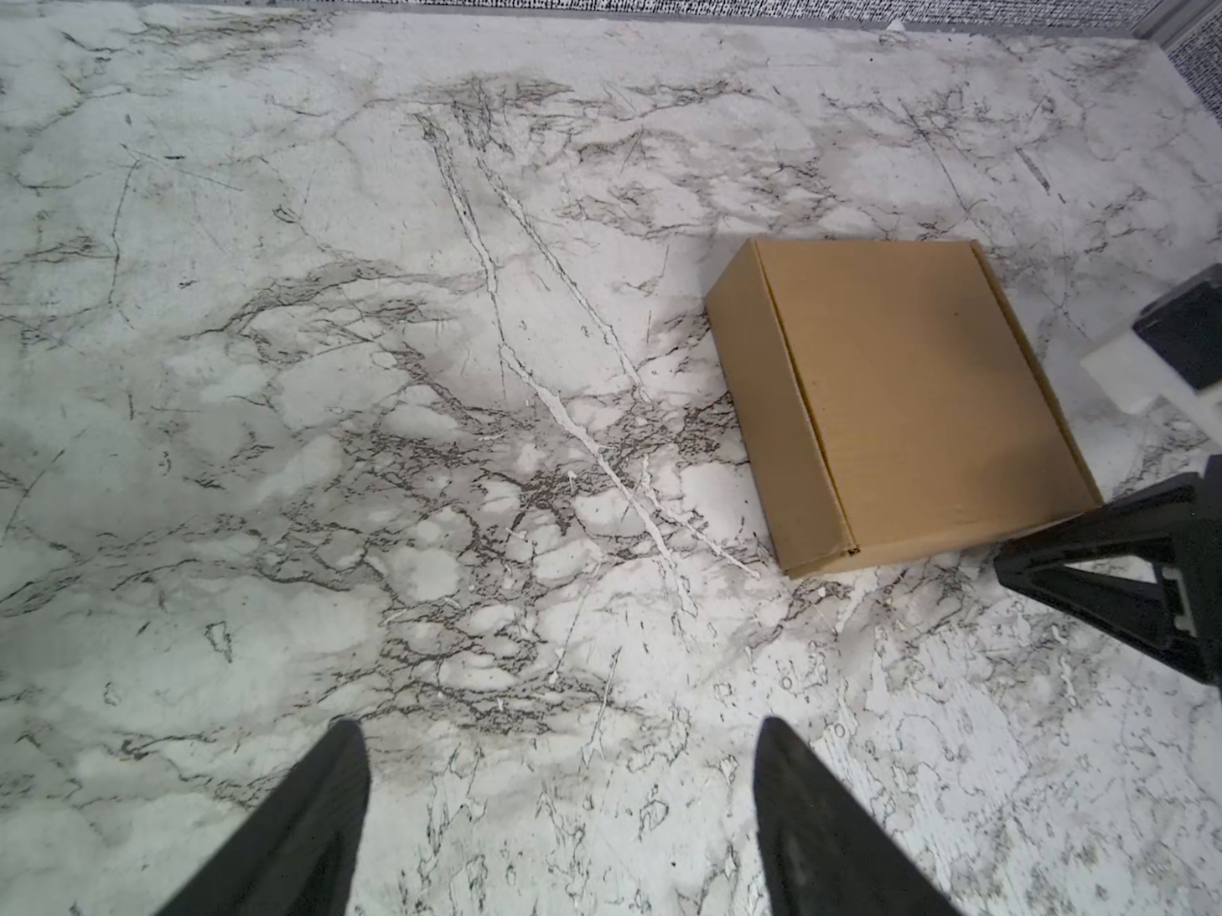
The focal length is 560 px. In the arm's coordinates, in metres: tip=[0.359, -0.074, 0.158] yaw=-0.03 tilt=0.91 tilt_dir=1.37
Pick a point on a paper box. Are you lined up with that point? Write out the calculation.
Paper box: at (905, 401)
Going straight down, the gripper lands at: (471, 717)
Offset right in the picture ~ 0.188 m
Offset up in the picture ~ 0.124 m
Picture right, in the arm's axes = (cos(yaw), sin(yaw)) = (cos(-0.03), sin(-0.03)) = (1.000, -0.030)
Picture up, in the arm's axes = (-sin(yaw), cos(yaw)) = (0.030, 1.000)
Move = offset right * picture right + offset up * picture up = 0.188 * (1.000, -0.030) + 0.124 * (0.030, 1.000) = (0.192, 0.118) m
New position = tip + move = (0.359, -0.074) + (0.192, 0.118) = (0.551, 0.044) m
Length of the move = sqrt(0.192**2 + 0.118**2) = 0.225 m
Lined up (within 0.02 m)? 0.225 >= 0.02, so no
